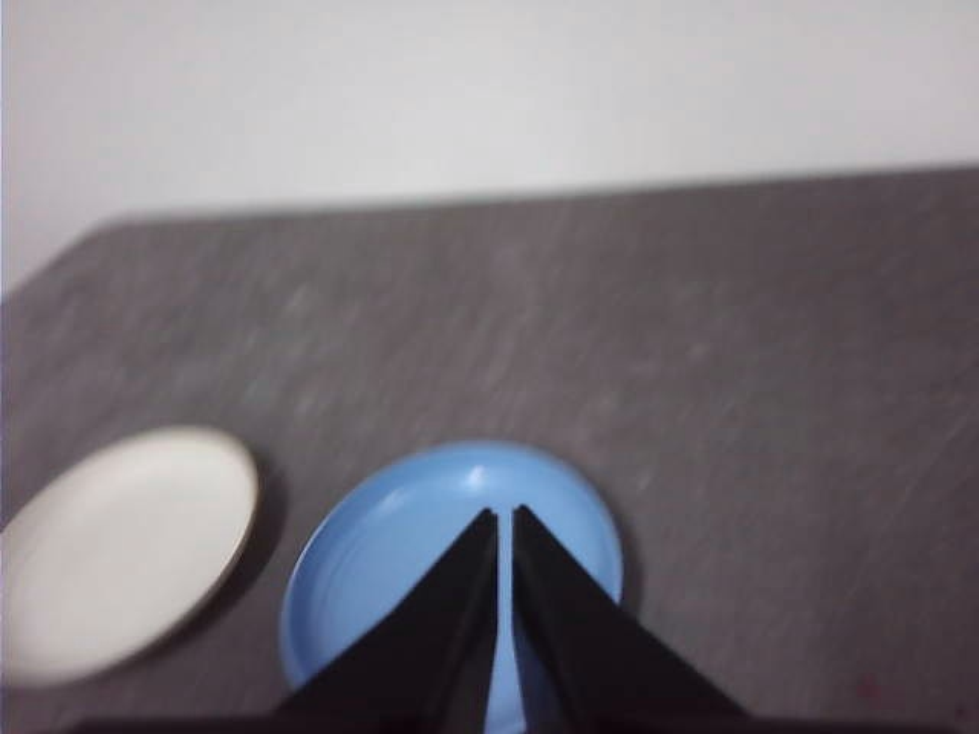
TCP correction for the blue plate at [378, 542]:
Left by 8 centimetres / down by 20 centimetres
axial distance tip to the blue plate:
28 centimetres
